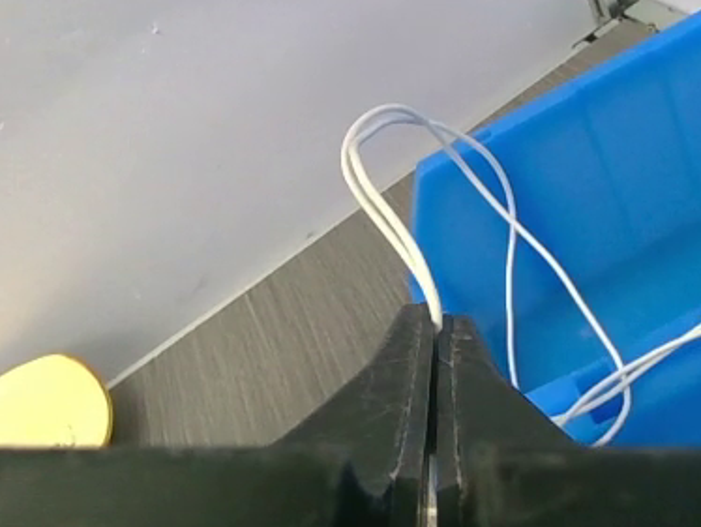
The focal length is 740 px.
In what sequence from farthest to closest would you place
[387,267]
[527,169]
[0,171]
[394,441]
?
[0,171]
[387,267]
[527,169]
[394,441]

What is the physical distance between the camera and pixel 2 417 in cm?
56.1

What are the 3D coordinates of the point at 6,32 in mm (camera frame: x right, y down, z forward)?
(-207, -140, 470)

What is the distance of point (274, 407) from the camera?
0.446 metres

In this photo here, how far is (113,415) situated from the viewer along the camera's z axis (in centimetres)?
52.6

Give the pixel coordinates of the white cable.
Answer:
(510, 278)

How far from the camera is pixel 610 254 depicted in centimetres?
36.6

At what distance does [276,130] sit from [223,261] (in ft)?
0.389

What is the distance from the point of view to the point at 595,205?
13.58 inches

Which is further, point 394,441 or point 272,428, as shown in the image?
point 272,428

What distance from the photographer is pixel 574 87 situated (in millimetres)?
306

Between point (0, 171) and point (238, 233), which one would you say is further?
point (238, 233)

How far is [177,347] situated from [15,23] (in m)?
0.230

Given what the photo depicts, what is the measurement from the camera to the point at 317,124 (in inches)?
22.08

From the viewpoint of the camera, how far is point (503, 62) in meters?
0.576

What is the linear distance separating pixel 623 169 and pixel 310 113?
280mm

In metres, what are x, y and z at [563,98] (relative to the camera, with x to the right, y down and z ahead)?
(0.092, -0.071, 0.307)

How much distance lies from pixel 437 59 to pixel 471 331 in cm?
46.3
